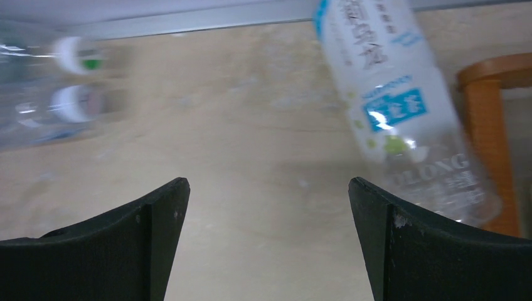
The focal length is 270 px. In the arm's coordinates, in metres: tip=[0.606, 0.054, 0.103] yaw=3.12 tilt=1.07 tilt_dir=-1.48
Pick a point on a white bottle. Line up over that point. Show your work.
White bottle: pixel (425, 167)
Going straight down, the gripper lands at: (288, 188)
Gap right in the image ≈ 0.088 m
Gap up in the image ≈ 0.009 m
Image right, in the arm's axes = (cos(yaw), sin(yaw)) = (cos(3.12), sin(3.12)) = (-1.000, 0.022)
Image up, in the arm's axes = (-sin(yaw), cos(yaw)) = (-0.022, -1.000)
Move = gap right × image right + gap up × image up = 0.088 × (-1.000, 0.022) + 0.009 × (-0.022, -1.000) = (-0.088, -0.007) m
New position = tip + move = (0.606, 0.054) + (-0.088, -0.007) = (0.518, 0.047) m
Distance to move = √((-0.088)² + (-0.007)²) = 0.088 m
Lined up before the move (within 0.02 m)? 0.088 ≥ 0.02, so no
